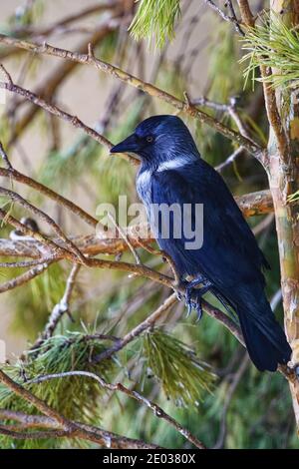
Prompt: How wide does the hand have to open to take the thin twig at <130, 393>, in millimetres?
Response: About 6 millimetres, judging by the image.

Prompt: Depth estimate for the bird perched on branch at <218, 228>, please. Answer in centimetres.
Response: 143.1 centimetres from the camera.

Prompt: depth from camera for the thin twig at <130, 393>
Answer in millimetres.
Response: Approximately 1303 millimetres.

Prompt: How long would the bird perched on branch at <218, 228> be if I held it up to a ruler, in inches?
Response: Estimated 12.3 inches.

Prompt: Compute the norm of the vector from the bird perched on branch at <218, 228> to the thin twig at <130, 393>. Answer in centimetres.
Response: Just about 23.2 centimetres.

